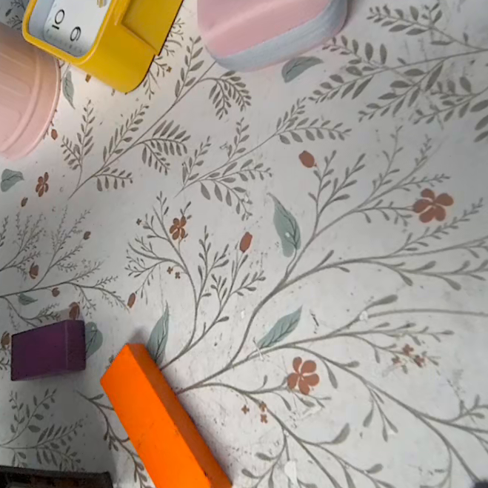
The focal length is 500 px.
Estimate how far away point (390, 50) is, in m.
0.234
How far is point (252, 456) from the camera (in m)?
0.237
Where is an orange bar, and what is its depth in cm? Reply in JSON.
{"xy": [189, 478], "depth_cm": 23.7}
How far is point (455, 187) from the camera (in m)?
0.206
